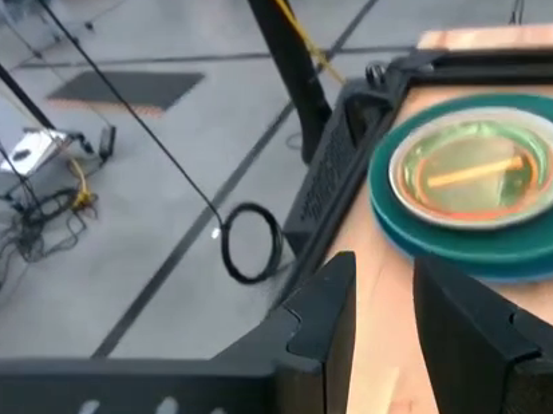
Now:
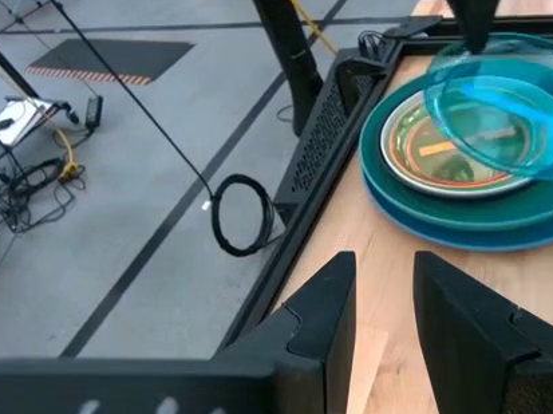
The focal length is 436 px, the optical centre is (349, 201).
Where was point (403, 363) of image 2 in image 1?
[415, 400]
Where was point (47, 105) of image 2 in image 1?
[62, 135]
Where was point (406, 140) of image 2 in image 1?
[414, 171]
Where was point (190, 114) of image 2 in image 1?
[201, 143]
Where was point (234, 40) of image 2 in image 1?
[244, 71]
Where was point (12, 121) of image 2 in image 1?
[29, 151]
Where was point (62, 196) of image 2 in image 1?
[74, 225]
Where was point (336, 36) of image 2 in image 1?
[344, 65]
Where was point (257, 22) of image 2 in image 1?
[266, 52]
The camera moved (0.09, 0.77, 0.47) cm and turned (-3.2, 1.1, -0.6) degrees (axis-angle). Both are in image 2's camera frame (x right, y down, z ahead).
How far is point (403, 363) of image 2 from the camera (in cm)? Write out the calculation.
Same point in image 1: (415, 400)
Lens distortion: small
Without the rotation = (415, 400) rotated by (3.2, -1.1, 0.6) degrees = (403, 371)
Shift in y = 371 - 363 = 8 px, too small to triangulate
Depth ≈ 34.0 cm
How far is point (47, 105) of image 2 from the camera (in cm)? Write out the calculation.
Same point in image 1: (62, 135)
Lens distortion: small
Without the rotation = (62, 135) rotated by (3.2, -1.1, 0.6) degrees = (48, 106)
Shift in x = 48 - 47 = 1 px, too small to triangulate
Depth ≈ 234.9 cm
